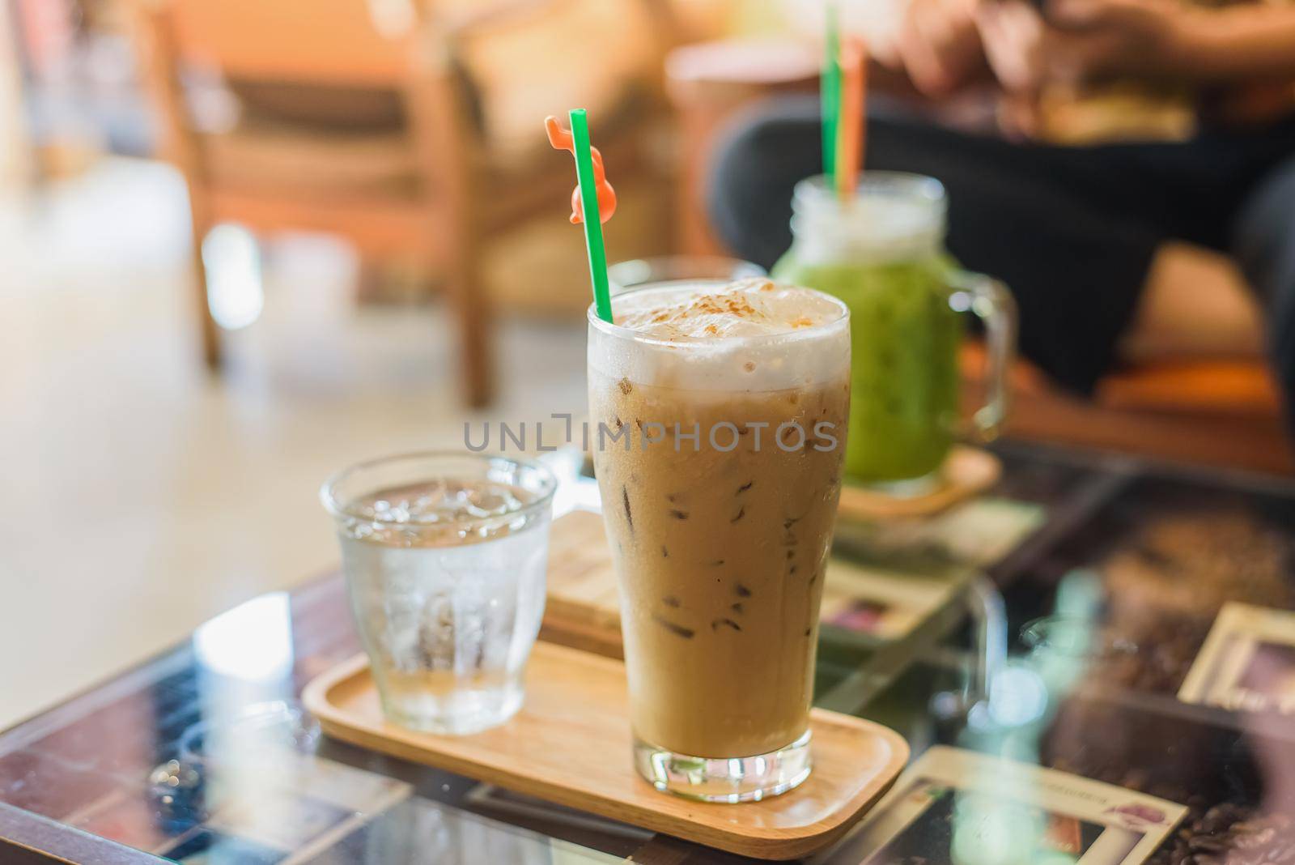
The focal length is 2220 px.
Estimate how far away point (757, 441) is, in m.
0.660
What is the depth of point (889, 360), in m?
0.938
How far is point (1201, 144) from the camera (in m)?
1.359
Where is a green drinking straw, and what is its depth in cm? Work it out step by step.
Position in the image: (589, 215)
Edge pixels: (576, 109), (608, 321)
Apparent size = √((608 − 576)² + (321 − 109)²) = 214 px
Actual size ≈ 6.5 cm
Depth = focal length × actual size ÷ apparent size = 2220 × 6.5 ÷ 214 = 67.4 cm
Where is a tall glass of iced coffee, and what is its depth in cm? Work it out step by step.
Position in the image: (722, 519)
Edge pixels: (718, 283), (722, 799)
Apparent size = √((722 − 718)² + (799 − 283)²) = 516 px
Actual size ≈ 15.8 cm
Depth = focal length × actual size ÷ apparent size = 2220 × 15.8 ÷ 516 = 68.0 cm
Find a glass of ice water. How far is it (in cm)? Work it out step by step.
Position in the image: (444, 579)
Edge pixels: (434, 452), (457, 732)
Apparent size = √((457 − 434)² + (732 − 452)²) = 281 px
Actual size ≈ 9.4 cm
Depth = focal length × actual size ÷ apparent size = 2220 × 9.4 ÷ 281 = 74.3 cm
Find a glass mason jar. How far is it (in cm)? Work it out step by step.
Position in the image: (900, 321)
Edge pixels: (861, 179), (936, 482)
Apparent size = √((936 − 861)² + (482 − 179)²) = 312 px
Actual size ≈ 13.2 cm
Depth = focal length × actual size ÷ apparent size = 2220 × 13.2 ÷ 312 = 93.9 cm
